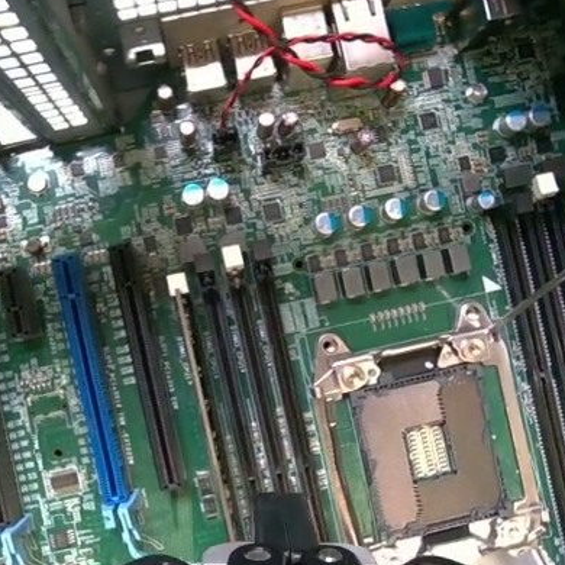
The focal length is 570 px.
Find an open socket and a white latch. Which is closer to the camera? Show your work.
Open socket: pixel (429, 451), depth: about 21.6 cm
White latch: pixel (178, 284), depth: about 19.4 cm
Comparison: 19.4 < 21.6
Answer: white latch
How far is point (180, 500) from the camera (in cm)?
21.2
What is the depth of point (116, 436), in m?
0.211
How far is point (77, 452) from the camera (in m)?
0.211
